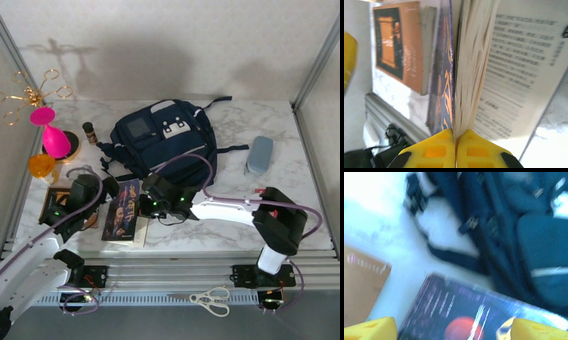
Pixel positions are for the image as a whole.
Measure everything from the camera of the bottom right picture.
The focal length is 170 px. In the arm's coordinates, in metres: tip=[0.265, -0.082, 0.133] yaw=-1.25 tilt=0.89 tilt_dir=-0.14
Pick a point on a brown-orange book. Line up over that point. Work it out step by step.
Brown-orange book: at (346, 283)
Going straight down, the gripper lands at: (408, 321)
Offset right in the image ≈ -0.066 m
Offset up in the image ≈ 0.037 m
Image right, in the arm's axes = (cos(yaw), sin(yaw)) = (cos(-1.25), sin(-1.25)) = (0.315, -0.949)
Image up, in the arm's axes = (-sin(yaw), cos(yaw)) = (0.949, 0.315)
Move = offset right × image right + offset up × image up = -0.066 × (0.315, -0.949) + 0.037 × (0.949, 0.315) = (0.014, 0.074) m
New position = tip + move = (0.265, -0.082) + (0.014, 0.074) = (0.279, -0.008) m
Length of the move = √(0.014² + 0.074²) = 0.075 m
Lined up before moving (within 0.02 m)? 0.075 ≥ 0.02, so no
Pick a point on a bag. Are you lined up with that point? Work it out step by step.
Bag: at (547, 257)
Going straight down, the gripper lands at: (408, 321)
Offset right in the image ≈ 0.203 m
Offset up in the image ≈ 0.097 m
Image right, in the arm's axes = (cos(yaw), sin(yaw)) = (cos(-1.25), sin(-1.25)) = (0.315, -0.949)
Image up, in the arm's axes = (-sin(yaw), cos(yaw)) = (0.949, 0.315)
Move = offset right × image right + offset up × image up = 0.203 × (0.315, -0.949) + 0.097 × (0.949, 0.315) = (0.156, -0.162) m
New position = tip + move = (0.265, -0.082) + (0.156, -0.162) = (0.421, -0.244) m
Length of the move = √(0.156² + (-0.162)²) = 0.225 m
Lined up (within 0.02 m)? 0.225 ≥ 0.02, so no
